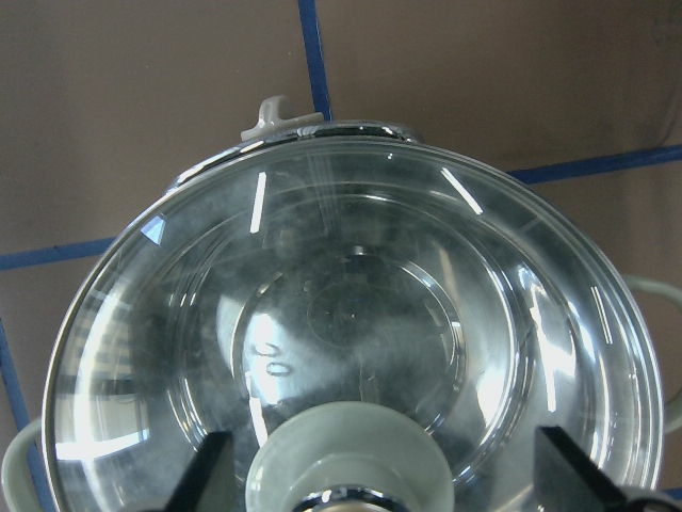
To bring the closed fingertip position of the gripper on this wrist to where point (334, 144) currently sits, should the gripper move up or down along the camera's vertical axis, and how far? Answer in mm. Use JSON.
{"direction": "up", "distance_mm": 99}

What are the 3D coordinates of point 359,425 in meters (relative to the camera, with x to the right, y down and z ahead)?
(0.004, 0.054, 0.155)

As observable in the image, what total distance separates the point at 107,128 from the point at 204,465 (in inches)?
9.89

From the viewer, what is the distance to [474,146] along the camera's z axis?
306 mm

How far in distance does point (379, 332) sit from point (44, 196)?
22.8 cm

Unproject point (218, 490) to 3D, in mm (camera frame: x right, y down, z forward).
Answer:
(-33, 61, 127)

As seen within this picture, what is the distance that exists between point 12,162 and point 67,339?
186mm

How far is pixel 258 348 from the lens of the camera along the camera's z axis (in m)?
0.279

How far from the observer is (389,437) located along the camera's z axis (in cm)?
15.6

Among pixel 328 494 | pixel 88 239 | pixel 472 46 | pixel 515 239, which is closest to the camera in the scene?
pixel 328 494

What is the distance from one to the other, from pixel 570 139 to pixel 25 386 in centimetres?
39.4

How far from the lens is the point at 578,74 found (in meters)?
0.298

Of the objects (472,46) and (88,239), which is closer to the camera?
(472,46)

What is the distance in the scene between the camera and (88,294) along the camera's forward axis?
0.183m

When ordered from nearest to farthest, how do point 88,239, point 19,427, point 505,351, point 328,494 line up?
point 328,494 → point 505,351 → point 88,239 → point 19,427

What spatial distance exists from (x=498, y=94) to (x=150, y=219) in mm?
219

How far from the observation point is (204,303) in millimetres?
247

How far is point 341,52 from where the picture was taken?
0.974 ft

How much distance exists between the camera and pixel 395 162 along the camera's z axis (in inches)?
7.20

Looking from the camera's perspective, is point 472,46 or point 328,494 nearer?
point 328,494

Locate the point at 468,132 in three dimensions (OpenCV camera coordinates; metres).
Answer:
(0.075, -0.074, 0.304)

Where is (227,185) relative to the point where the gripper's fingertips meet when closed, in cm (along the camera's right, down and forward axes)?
(-5.5, -8.5, 2.4)

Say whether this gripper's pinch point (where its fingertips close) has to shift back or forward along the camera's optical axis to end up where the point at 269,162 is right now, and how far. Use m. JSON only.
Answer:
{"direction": "forward", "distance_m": 0.021}

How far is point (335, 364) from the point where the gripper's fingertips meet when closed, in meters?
0.126

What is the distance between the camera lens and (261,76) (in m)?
0.299

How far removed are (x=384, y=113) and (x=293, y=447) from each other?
0.213 meters

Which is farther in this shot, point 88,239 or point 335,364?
point 88,239
